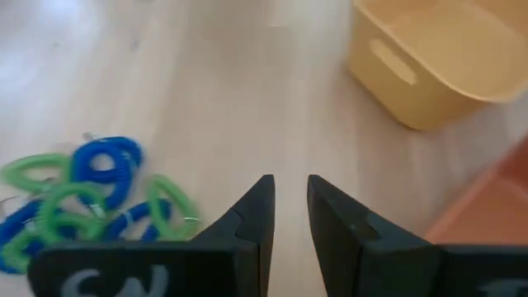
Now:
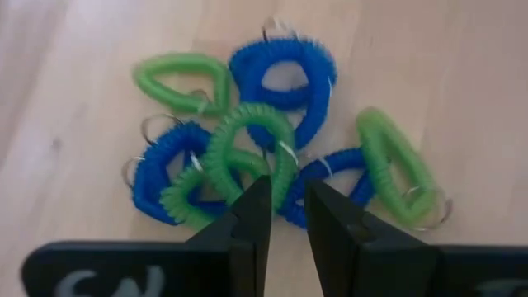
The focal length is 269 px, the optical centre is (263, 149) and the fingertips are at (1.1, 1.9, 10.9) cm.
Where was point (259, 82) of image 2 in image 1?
[85, 166]
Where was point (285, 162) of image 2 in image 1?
[98, 218]
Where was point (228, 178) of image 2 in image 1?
[53, 232]
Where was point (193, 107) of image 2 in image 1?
[42, 189]
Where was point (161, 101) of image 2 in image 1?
[25, 189]
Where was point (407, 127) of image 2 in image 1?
[184, 183]
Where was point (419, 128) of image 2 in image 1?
[192, 183]
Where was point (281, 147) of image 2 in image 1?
[94, 208]
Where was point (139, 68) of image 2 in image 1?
[6, 167]
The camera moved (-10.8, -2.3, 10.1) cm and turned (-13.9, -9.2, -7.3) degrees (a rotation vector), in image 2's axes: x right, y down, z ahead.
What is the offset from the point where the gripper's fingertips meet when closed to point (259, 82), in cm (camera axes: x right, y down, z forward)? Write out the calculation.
Same point in image 1: (85, 166)
Lens distortion: small
Corrected for the turn = (85, 166) rotated by (13.9, 9.2, 7.3) degrees = (142, 83)
Parallax in x = 142 - 259 = -117 px
Pixels from centre = 142 - 263 = -121 px
Depth = (focal length * move right - pixels from centre * move ahead) / parallax = (269 * (-10.8) - (-121) * 10.1) / (-117) = (-2905.2 - (-1222.1)) / (-117) = -1683.1 / (-117) = 14.4 cm
Right of the camera = (x - centre x) * depth / focal length = (259 - 263) * 14.4 / 269 = -0.2 cm
Down from the camera = (y - centre y) * depth / focal length = (82 - 149) * 14.4 / 269 = -3.6 cm
From the fingertips = (right, down, depth) - fingertips = (-0.2, -3.6, 14.4) - (1.1, 1.9, 10.9) = (-1.3, -5.5, 3.5) cm
Would closing now pinch that exact spot? no
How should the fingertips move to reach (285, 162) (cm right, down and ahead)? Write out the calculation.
Same point in image 1: (98, 218)
Lens distortion: small
Corrected for the turn = (98, 218) rotated by (13.9, 9.2, 7.3) degrees = (153, 132)
Parallax in x = 153 - 285 = -132 px
Pixels from centre = 153 - 263 = -110 px
Depth = (focal length * move right - pixels from centre * move ahead) / parallax = (269 * (-10.8) - (-110) * 10.1) / (-132) = (-2905.2 - (-1111)) / (-132) = -1794.2 / (-132) = 13.6 cm
Right of the camera = (x - centre x) * depth / focal length = (285 - 263) * 13.6 / 269 = 1.1 cm
Down from the camera = (y - centre y) * depth / focal length = (162 - 149) * 13.6 / 269 = 0.7 cm
From the fingertips = (right, down, depth) - fingertips = (1.1, 0.7, 13.6) - (1.1, 1.9, 10.9) = (0.0, -1.2, 2.7) cm
Would closing now pinch that exact spot? no
